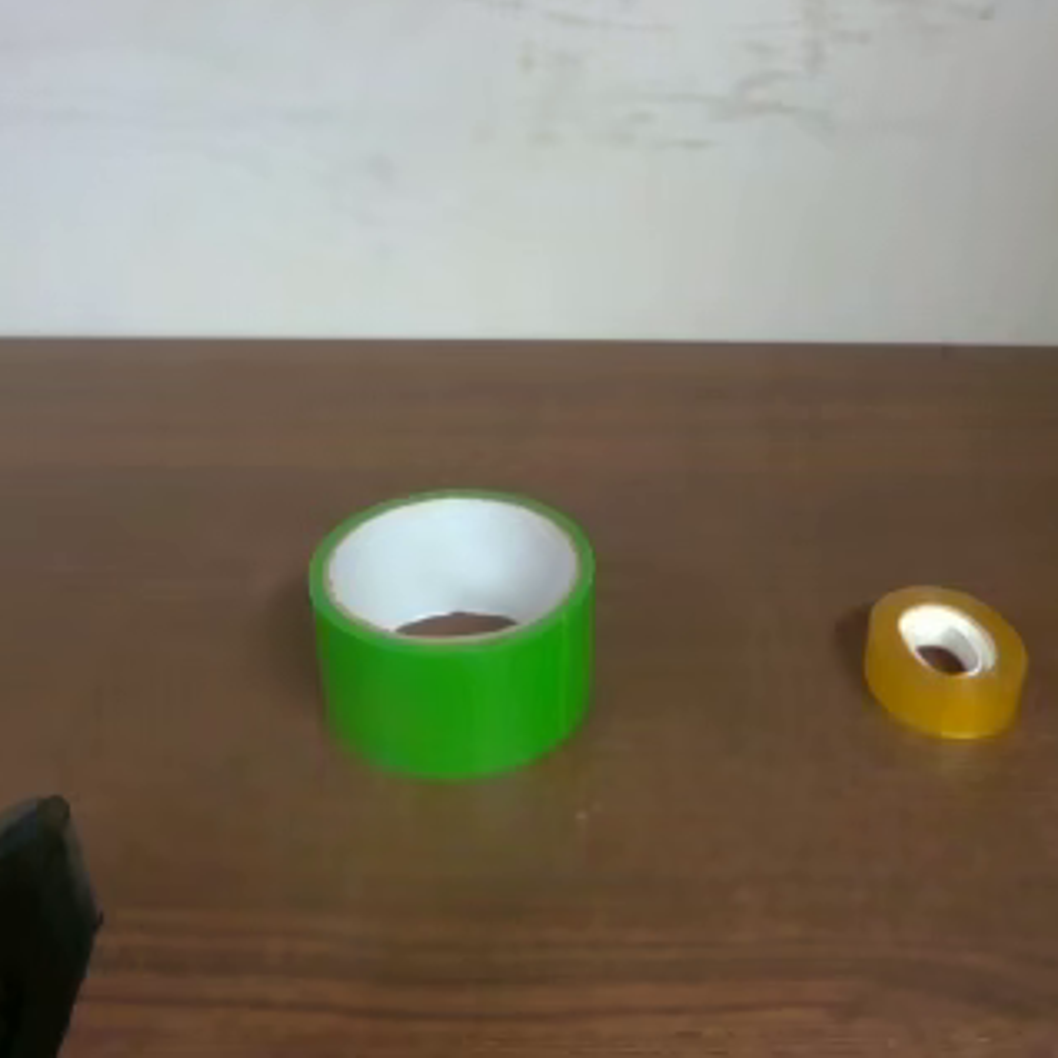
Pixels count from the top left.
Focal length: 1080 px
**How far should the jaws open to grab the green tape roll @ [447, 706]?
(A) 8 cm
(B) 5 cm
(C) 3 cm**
(A) 8 cm

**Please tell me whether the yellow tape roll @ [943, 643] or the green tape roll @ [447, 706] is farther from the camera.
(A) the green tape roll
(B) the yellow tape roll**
(B) the yellow tape roll

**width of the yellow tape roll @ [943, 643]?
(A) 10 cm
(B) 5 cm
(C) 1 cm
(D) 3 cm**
(B) 5 cm

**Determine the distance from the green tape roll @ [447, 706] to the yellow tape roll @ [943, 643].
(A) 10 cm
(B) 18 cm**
(B) 18 cm

